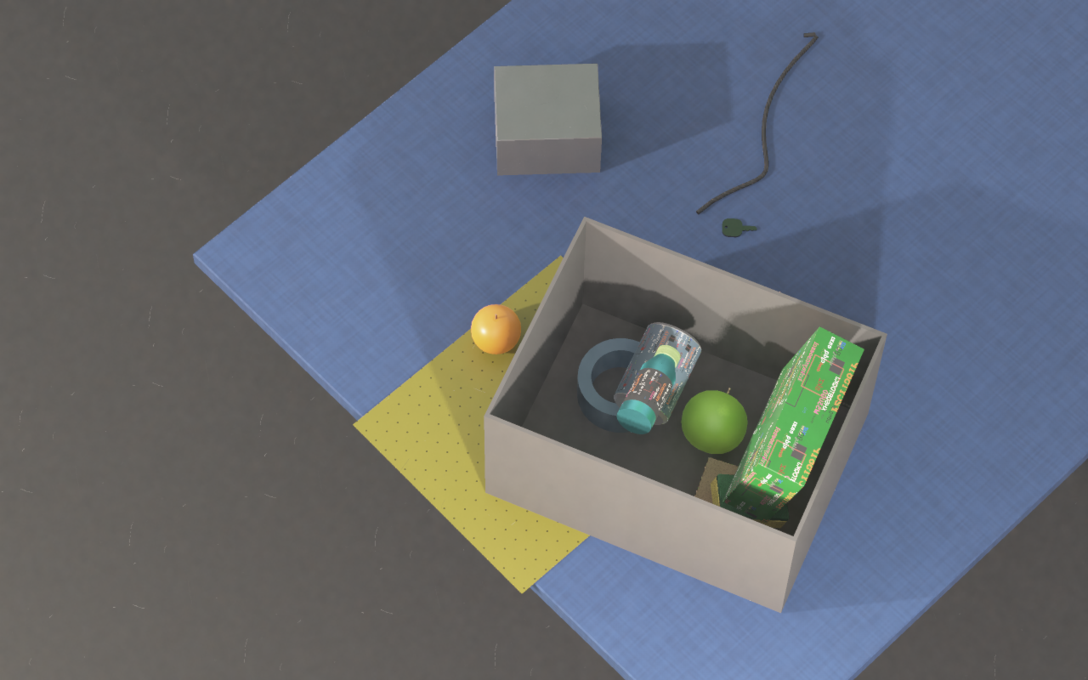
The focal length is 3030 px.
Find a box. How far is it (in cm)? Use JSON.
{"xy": [793, 425], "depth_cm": 357.6}
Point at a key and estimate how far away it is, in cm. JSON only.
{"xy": [734, 228], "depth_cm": 398.7}
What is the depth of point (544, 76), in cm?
399.0
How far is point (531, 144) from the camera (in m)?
3.955
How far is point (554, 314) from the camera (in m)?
3.771
